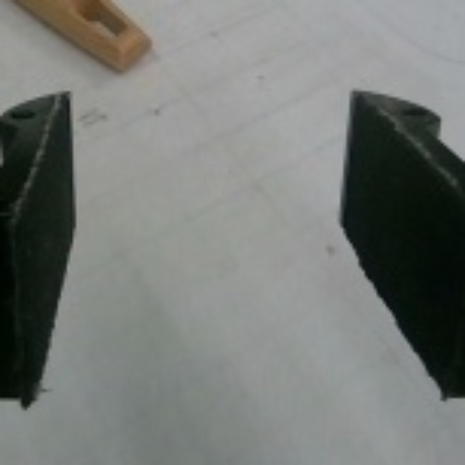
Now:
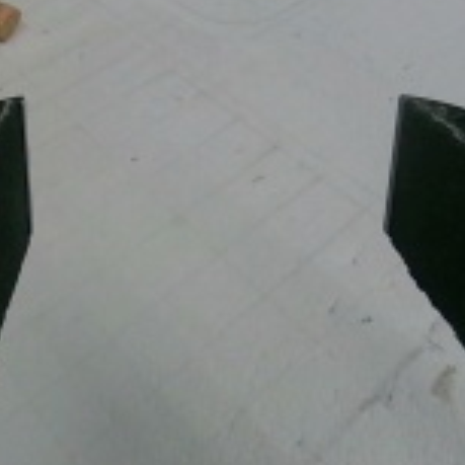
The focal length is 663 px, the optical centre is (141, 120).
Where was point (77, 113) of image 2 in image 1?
[256, 166]
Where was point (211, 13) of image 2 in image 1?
[425, 41]
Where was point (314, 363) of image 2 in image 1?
out of view
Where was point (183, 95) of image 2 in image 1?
hidden
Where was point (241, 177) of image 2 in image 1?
out of view
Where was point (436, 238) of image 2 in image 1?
on the gripper
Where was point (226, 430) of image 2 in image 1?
out of view
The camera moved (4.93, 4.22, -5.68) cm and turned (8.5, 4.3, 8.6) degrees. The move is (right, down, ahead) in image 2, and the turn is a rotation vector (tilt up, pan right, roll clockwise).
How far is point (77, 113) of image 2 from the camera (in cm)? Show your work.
Match in image 1: (256, 166)
Lens distortion: small
Without the rotation = (256, 166) rotated by (-8.5, -4.3, -8.6) degrees = (220, 251)
Parallax in x = 220 − 77 = 143 px
Pixels from centre = 220 − 141 = 79 px
Depth = (focal length × move right − pixels from centre × move ahead) ÷ parallax = (663 × 4.93 − 79 × (-5.68)) ÷ 143 = (3268.59 − (-448.72)) ÷ 143 = 3717.31 ÷ 143 = 26.0 cm
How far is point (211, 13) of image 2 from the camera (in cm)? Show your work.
Match in image 1: (425, 41)
Lens distortion: small
Without the rotation = (425, 41) rotated by (-8.5, -4.3, -8.6) degrees = (358, 104)
Parallax in x = 358 − 211 = 147 px
Pixels from centre = 358 − 141 = 217 px
Depth = (focal length × move right − pixels from centre × move ahead) ÷ parallax = (663 × 4.93 − 217 × (-5.68)) ÷ 147 = (3268.59 − (-1232.56)) ÷ 147 = 4501.15 ÷ 147 = 30.6 cm
